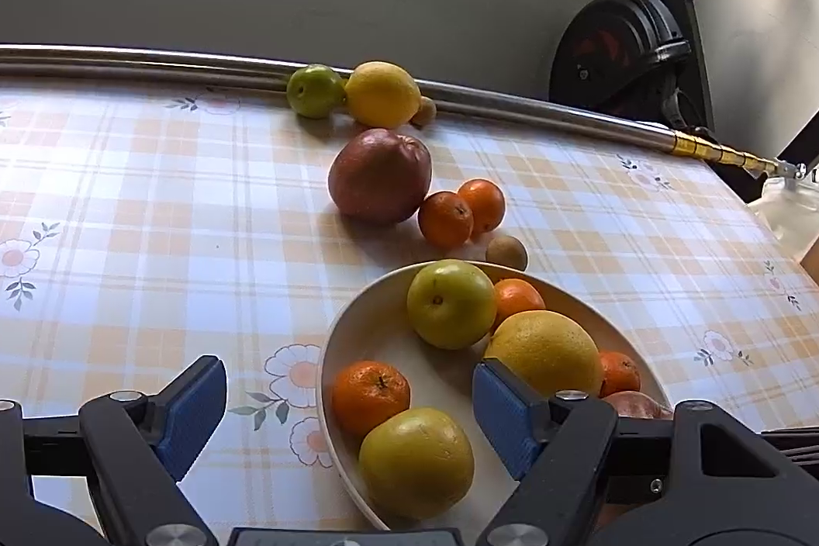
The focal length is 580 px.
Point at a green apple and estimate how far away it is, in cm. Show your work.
Pixel: (450, 303)
Endpoints: (451, 259), (451, 349)
Span in the image = 349 - 259 = 90 px
Physical span ≈ 4.7 cm
Depth = focal length · physical span / span in the image = 580 · 4.7 / 90 = 30.3 cm
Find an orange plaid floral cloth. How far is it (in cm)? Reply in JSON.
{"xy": [49, 247], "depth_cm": 30.8}
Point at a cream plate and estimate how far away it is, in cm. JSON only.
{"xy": [372, 328], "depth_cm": 30.1}
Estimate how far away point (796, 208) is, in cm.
69.3
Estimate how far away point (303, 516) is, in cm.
22.6
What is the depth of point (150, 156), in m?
0.40
